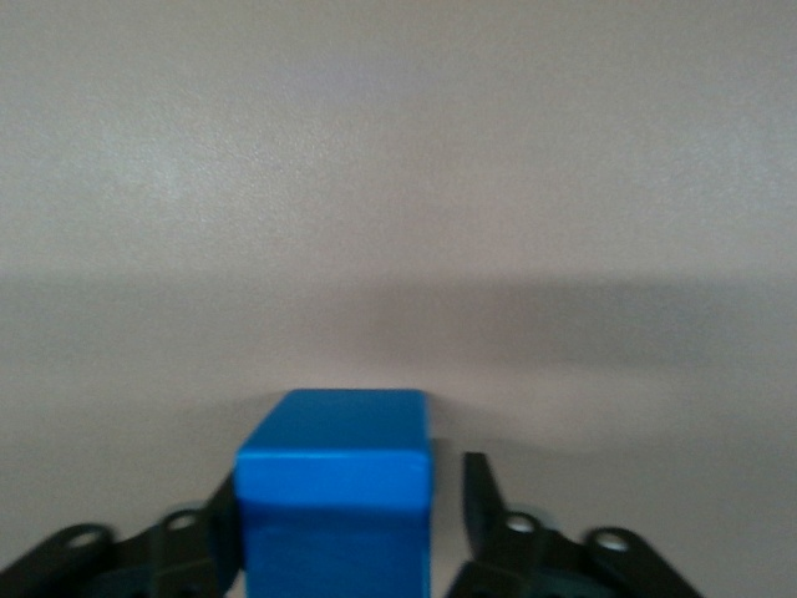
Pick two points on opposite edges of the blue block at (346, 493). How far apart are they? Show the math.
Real size: about 4.9 cm
Edge pixels: (237, 493), (431, 493)
Size in pixels = 431 - 237 = 194 px
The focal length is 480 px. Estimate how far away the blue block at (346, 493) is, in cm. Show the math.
Distance from the camera = focal length * real size / size in pixels = 480 * 4.9 / 194 = 12.1 cm
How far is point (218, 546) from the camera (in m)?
0.115
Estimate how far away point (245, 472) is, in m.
0.122
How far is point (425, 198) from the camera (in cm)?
16.0
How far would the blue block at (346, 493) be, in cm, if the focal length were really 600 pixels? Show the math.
Distance from the camera = focal length * real size / size in pixels = 600 * 4.9 / 194 = 15.2 cm
